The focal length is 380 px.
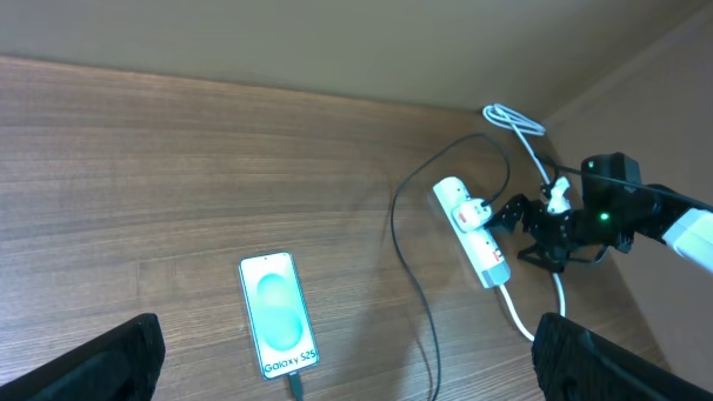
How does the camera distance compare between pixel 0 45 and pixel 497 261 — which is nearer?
pixel 0 45

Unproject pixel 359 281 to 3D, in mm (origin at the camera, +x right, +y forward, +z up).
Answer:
(4, 550, -117)

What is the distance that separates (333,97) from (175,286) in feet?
1.399

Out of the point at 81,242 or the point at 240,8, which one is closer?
the point at 81,242

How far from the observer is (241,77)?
2.000ft

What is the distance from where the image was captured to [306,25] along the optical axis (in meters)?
0.549

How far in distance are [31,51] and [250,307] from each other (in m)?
0.428

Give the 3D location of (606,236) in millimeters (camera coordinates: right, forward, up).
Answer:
(347, 529, -50)

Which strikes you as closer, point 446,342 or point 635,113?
point 446,342

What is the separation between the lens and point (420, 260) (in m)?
0.620

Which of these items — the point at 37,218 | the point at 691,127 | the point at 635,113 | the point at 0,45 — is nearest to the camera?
the point at 37,218

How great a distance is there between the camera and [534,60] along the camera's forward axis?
0.769m

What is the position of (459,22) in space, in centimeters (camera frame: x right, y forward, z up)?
(16.8, 62.2, 29.1)

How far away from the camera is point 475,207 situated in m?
0.653

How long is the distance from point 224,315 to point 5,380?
0.196 metres

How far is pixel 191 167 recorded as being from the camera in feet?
1.678

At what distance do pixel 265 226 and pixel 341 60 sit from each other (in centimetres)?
30.8

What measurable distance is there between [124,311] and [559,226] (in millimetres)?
593

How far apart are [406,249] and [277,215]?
8.51 inches

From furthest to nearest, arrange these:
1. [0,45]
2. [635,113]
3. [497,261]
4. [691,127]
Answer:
[635,113] > [691,127] > [497,261] > [0,45]

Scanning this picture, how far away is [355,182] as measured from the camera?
633 mm

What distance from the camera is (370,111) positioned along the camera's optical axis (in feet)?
2.399

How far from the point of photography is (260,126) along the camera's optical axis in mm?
596
